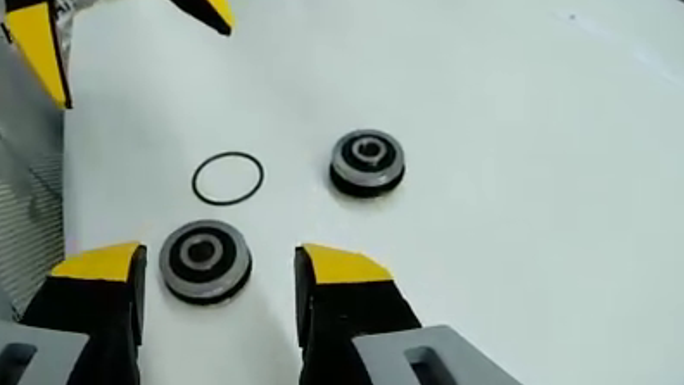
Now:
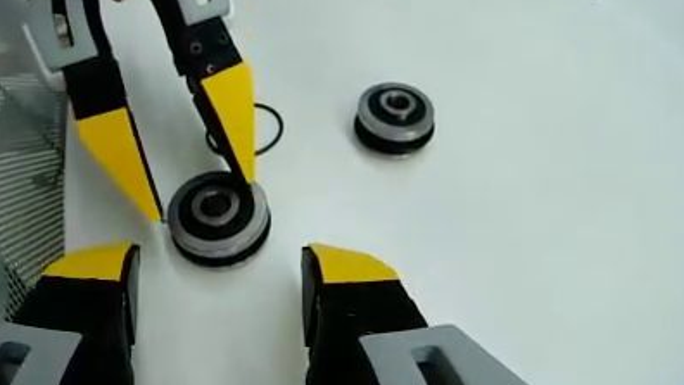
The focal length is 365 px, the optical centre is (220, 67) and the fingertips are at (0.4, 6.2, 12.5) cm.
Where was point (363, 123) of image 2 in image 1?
[337, 171]
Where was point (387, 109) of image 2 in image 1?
[359, 157]
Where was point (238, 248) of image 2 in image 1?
[223, 289]
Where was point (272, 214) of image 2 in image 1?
[252, 256]
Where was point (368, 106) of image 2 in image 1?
[341, 154]
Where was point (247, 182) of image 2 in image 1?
[229, 228]
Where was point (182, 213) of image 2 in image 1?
[172, 259]
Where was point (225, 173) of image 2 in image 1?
[209, 221]
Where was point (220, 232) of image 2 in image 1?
[206, 275]
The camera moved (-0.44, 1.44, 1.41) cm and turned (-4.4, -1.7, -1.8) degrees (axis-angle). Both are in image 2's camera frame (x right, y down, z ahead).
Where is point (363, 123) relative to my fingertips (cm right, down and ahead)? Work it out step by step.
Match in image 1: (337, 171)
Lens distortion: too large to triangulate
Depth: about 17.1 cm
Right of the camera: about 7.2 cm
Down from the camera: about 2.8 cm
From the fingertips = (right, down, depth) - fingertips = (7.2, 2.8, 17.1) - (0.4, 6.2, 12.5) = (6.8, -3.4, 4.6) cm
Between the fingers? no
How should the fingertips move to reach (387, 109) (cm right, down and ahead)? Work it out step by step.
Match in image 1: (359, 157)
Lens distortion: too large to triangulate
Depth: about 16.7 cm
Right of the camera: about 8.3 cm
Down from the camera: about 2.1 cm
From the fingertips = (right, down, depth) - fingertips = (8.3, 2.1, 16.7) - (0.4, 6.2, 12.5) = (7.9, -4.1, 4.2) cm
Between the fingers? no
